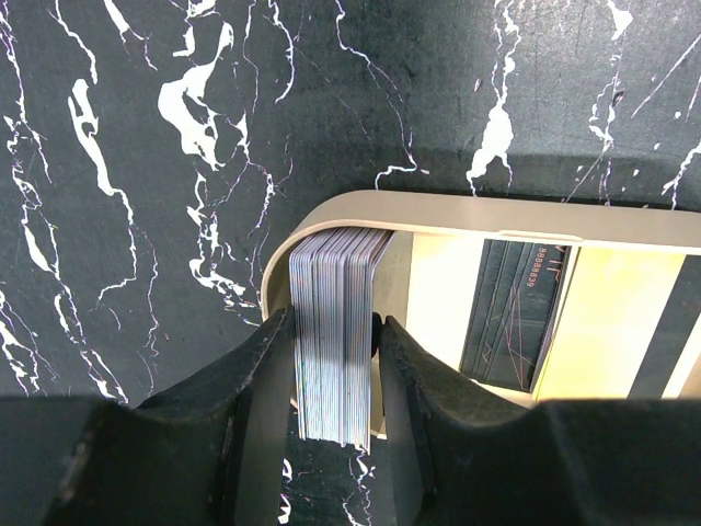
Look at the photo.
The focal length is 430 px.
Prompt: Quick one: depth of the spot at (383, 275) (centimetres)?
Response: 14.5 centimetres or so.

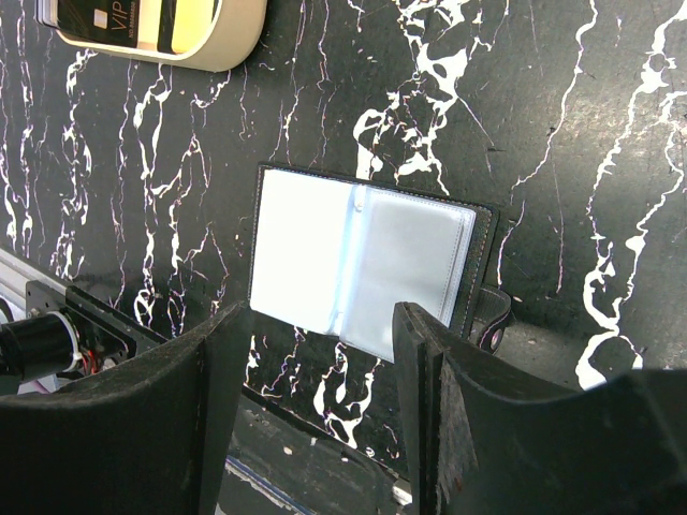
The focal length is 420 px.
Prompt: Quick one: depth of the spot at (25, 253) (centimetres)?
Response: 49.0 centimetres or so.

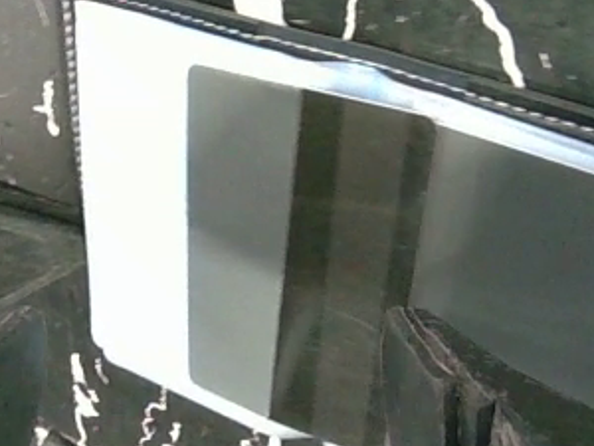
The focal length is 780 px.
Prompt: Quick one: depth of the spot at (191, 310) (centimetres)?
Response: 19.2 centimetres or so.

